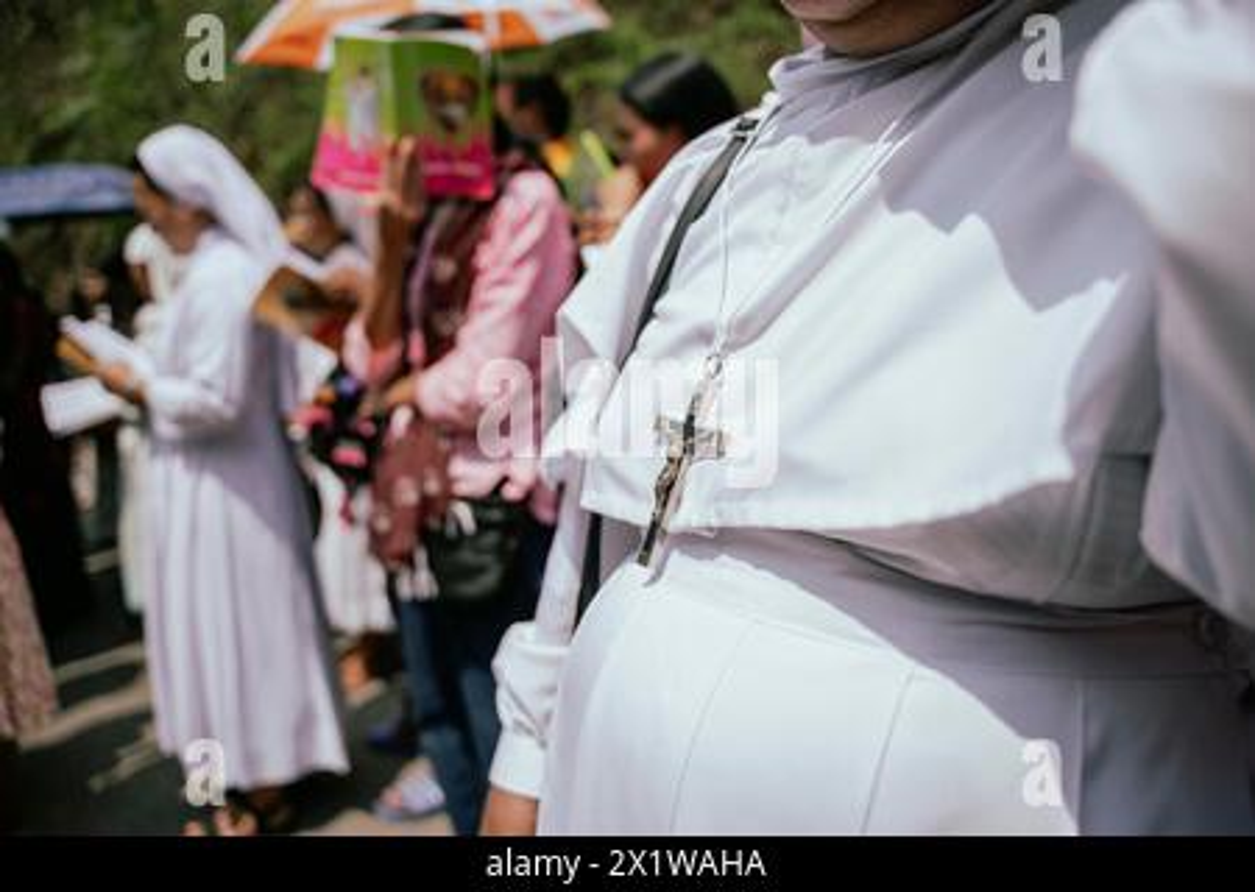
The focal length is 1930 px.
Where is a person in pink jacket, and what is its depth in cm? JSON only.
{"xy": [455, 394], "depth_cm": 353.9}
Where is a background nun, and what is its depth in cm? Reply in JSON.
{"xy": [230, 494], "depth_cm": 436.7}
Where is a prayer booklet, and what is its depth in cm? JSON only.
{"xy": [408, 107], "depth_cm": 357.2}
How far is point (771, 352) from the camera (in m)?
2.253
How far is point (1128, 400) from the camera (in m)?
2.025
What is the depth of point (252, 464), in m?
4.375
